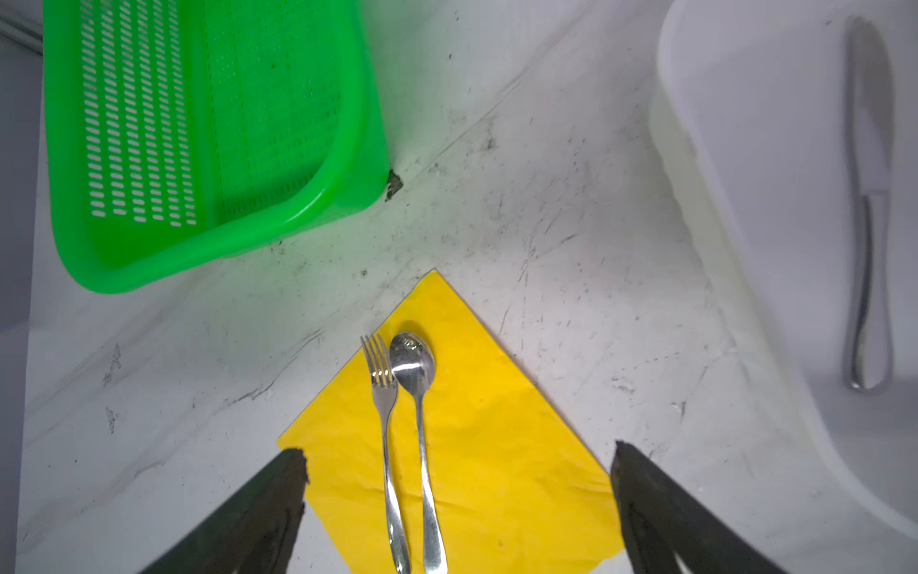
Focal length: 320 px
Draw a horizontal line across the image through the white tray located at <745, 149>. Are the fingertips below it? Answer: Yes.
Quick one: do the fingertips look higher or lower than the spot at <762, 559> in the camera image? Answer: Higher.
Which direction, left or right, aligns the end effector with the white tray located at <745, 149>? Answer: right
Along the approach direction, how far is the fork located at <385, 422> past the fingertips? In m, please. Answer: 0.112
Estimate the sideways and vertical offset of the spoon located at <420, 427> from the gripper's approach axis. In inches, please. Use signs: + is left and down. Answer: (+0.9, +4.4)
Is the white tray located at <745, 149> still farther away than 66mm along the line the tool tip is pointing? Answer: Yes.
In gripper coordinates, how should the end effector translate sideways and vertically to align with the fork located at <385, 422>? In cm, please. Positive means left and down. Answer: (+4.9, +11.4)
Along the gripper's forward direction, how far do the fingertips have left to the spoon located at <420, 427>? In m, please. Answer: 0.105
